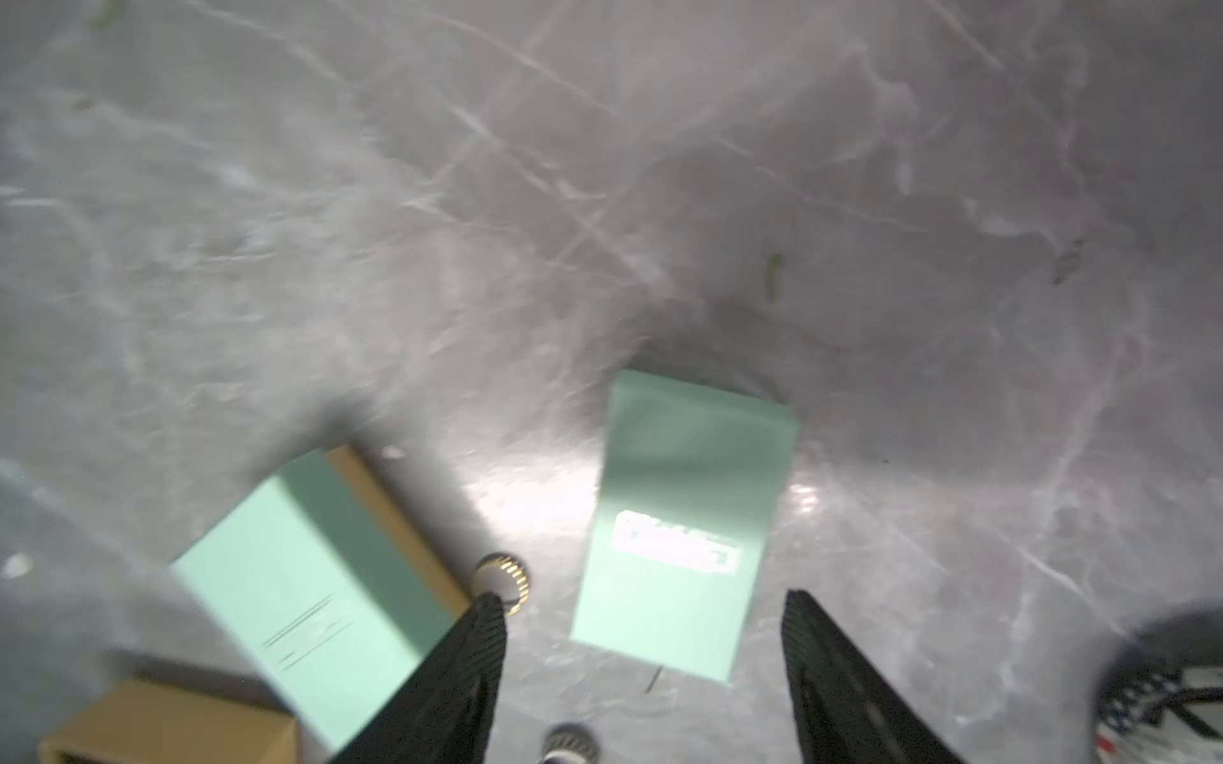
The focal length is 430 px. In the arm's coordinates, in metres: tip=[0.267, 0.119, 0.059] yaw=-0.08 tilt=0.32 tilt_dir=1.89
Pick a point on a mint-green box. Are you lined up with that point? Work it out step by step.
Mint-green box: pixel (685, 526)
Going straight down, the gripper lands at: (645, 540)
Offset right in the picture ≈ 0.012 m
Offset up in the picture ≈ 0.005 m
Picture right, in the arm's axes = (cos(yaw), sin(yaw)) = (cos(-0.08), sin(-0.08)) = (0.997, -0.080)
Picture up, in the arm's axes = (-sin(yaw), cos(yaw)) = (0.080, 0.997)
Move = offset right · picture right + offset up · picture up = 0.012 · (0.997, -0.080) + 0.005 · (0.080, 0.997) = (0.012, 0.004) m
New position = tip + move = (0.267, 0.119) + (0.012, 0.004) = (0.279, 0.123) m
Length of the move = √(0.012² + 0.004²) = 0.013 m
Lined up (within 0.02 m)? 0.013 < 0.02, so yes
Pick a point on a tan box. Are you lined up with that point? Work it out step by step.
Tan box: pixel (150, 722)
Going straight down, the gripper lands at: (645, 540)
Offset right in the picture ≈ -0.191 m
Offset up in the picture ≈ -0.087 m
Picture right, in the arm's axes = (cos(yaw), sin(yaw)) = (cos(-0.08), sin(-0.08)) = (0.997, -0.080)
Picture up, in the arm's axes = (-sin(yaw), cos(yaw)) = (0.080, 0.997)
Move = offset right · picture right + offset up · picture up = -0.191 · (0.997, -0.080) + (-0.087) · (0.080, 0.997) = (-0.197, -0.071) m
New position = tip + move = (0.267, 0.119) + (-0.197, -0.071) = (0.070, 0.048) m
Length of the move = √((-0.197)² + (-0.071)²) = 0.209 m
Lined up (within 0.02 m)? 0.209 ≥ 0.02, so no
